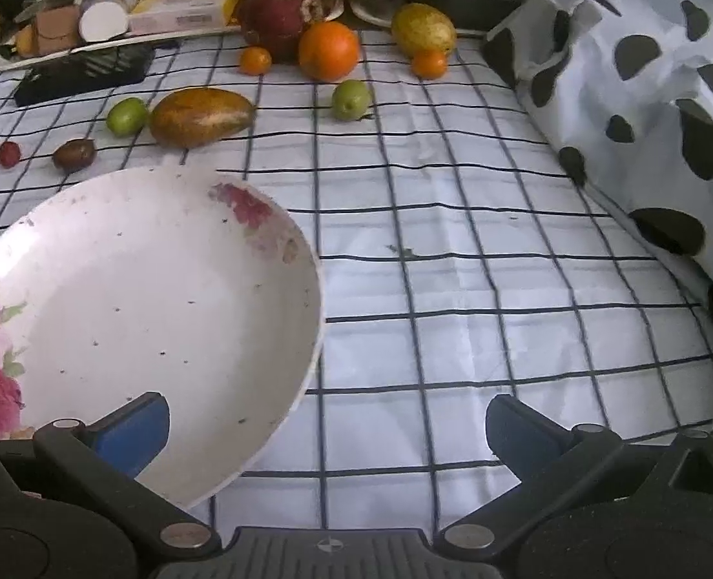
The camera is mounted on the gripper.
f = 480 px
### Depth of point (x=389, y=329) from the viewer?
24.0 cm

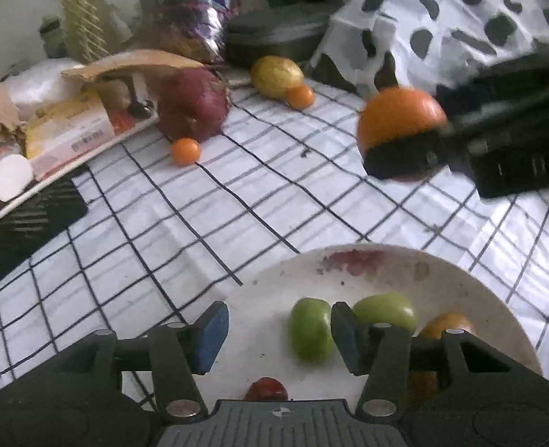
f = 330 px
### Depth of point (x=59, y=299) from the viewer?
21.5 cm

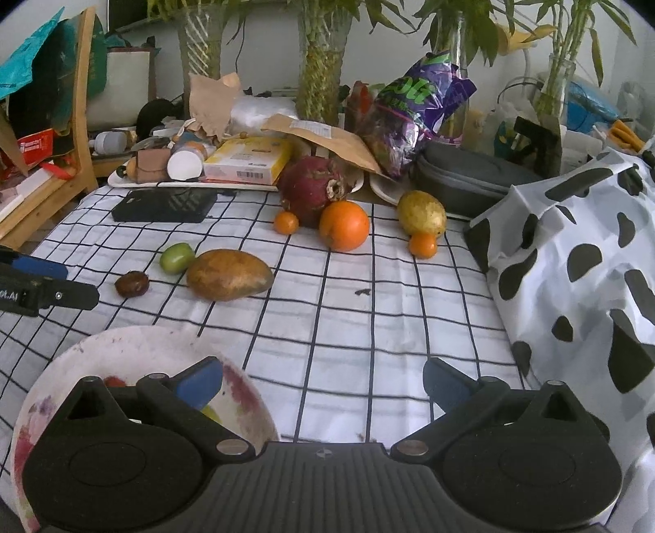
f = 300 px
### Depth of point (x=537, y=355) from the viewer?
22.2 cm

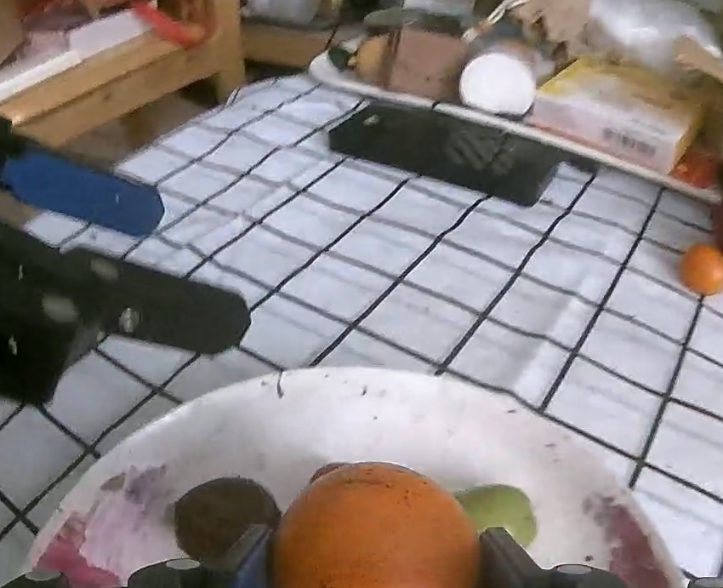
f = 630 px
### Depth of point (x=368, y=59) from the viewer?
48.7 cm

